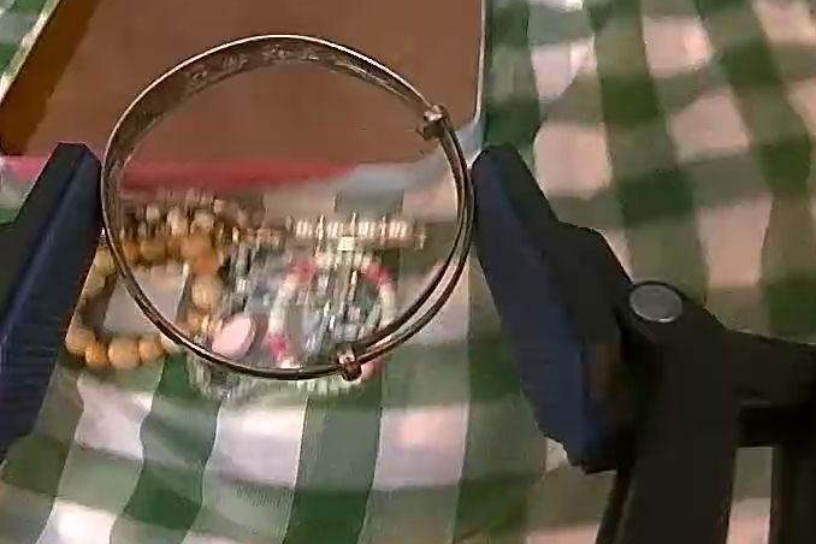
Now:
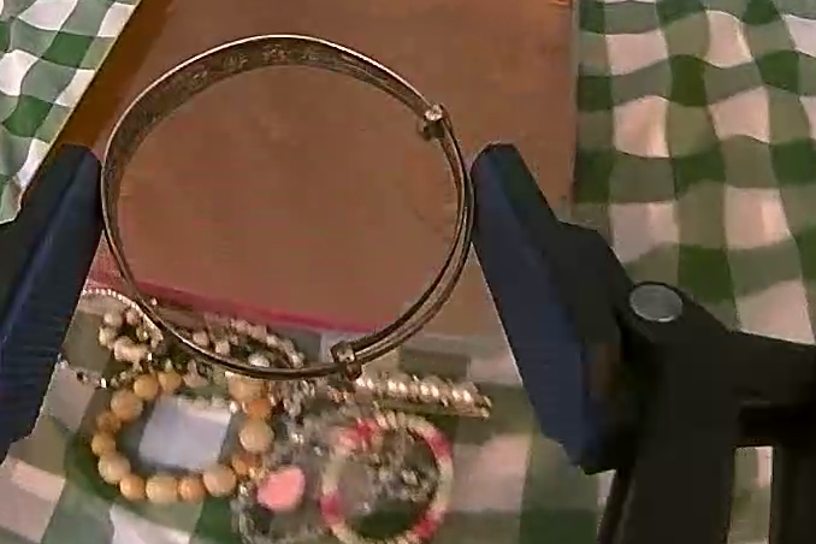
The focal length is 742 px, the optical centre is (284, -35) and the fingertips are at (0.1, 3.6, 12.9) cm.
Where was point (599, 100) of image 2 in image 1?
out of view
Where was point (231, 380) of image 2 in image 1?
[180, 239]
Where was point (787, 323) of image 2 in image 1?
[723, 132]
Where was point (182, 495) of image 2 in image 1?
[142, 356]
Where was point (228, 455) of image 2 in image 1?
[183, 313]
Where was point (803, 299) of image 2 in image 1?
[734, 109]
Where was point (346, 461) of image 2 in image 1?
[290, 302]
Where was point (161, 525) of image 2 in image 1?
[126, 389]
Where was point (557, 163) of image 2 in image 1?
[473, 23]
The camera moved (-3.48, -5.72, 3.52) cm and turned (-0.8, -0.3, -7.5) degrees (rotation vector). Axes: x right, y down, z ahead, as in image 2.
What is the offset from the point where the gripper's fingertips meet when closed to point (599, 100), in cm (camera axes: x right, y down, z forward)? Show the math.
Match in image 1: out of view, so can't triangulate
Depth ≈ 34.1 cm
Right of the camera ≈ 15.7 cm
Down from the camera ≈ 6.7 cm
From the fingertips = (right, down, depth) − fingertips = (15.7, 6.7, 34.1) − (0.1, 3.6, 12.9) = (15.6, 3.1, 21.2) cm
Between the fingers? no
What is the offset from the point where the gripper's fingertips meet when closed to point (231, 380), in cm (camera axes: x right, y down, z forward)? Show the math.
Match in image 1: (180, 239)
Lens distortion: too large to triangulate
Depth ≈ 25.5 cm
Right of the camera ≈ -2.1 cm
Down from the camera ≈ 16.1 cm
From the fingertips = (right, down, depth) − fingertips = (-2.1, 16.1, 25.5) − (0.1, 3.6, 12.9) = (-2.2, 12.5, 12.6) cm
Between the fingers? no
